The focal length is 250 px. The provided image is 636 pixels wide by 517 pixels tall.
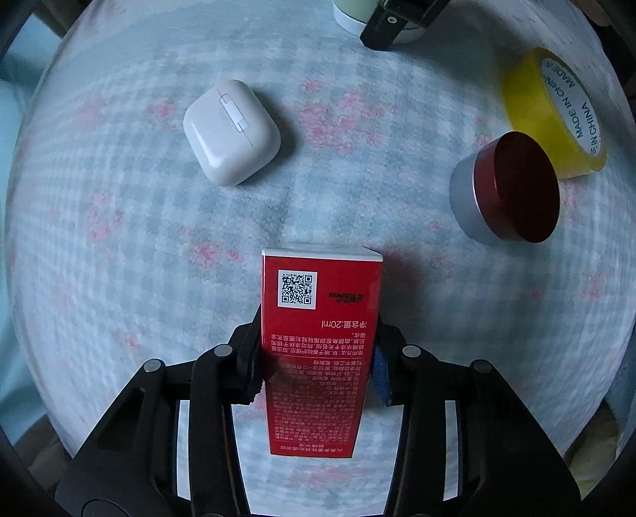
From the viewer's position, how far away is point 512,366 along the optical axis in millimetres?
110

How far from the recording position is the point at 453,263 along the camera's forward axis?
111mm

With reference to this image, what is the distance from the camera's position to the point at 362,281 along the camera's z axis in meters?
0.077

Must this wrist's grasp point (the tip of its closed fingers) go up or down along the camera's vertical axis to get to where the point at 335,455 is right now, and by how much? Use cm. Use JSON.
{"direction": "down", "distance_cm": 5.5}

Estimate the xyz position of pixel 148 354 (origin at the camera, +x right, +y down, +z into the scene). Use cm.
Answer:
(-11.0, 7.0, 11.8)

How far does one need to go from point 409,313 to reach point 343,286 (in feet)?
0.185

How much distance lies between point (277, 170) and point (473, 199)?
3.61 inches

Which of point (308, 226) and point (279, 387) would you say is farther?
point (308, 226)

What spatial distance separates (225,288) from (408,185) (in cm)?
10.3

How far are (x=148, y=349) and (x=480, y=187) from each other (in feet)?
0.657

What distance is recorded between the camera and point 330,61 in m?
0.111

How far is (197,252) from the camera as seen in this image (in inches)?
4.53

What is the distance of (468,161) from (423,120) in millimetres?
34

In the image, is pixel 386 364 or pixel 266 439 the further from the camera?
pixel 266 439

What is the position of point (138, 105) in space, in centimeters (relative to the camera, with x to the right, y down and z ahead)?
(-12.4, -9.6, 11.3)

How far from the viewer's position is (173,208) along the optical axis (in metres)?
0.115

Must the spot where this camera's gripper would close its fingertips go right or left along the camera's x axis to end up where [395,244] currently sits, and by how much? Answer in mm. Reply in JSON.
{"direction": "right", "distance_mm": 36}

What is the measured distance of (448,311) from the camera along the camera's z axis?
0.112 m

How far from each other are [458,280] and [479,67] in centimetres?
14.5

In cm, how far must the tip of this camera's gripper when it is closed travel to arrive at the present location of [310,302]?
5.7

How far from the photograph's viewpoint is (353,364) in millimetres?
77

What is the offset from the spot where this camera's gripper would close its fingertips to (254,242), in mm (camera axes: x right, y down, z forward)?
(-31, -36, -16)

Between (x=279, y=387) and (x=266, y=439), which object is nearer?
(x=279, y=387)

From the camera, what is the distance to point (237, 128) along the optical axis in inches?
3.87

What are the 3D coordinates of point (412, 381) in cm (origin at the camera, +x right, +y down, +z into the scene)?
(2.8, 4.2, 6.3)
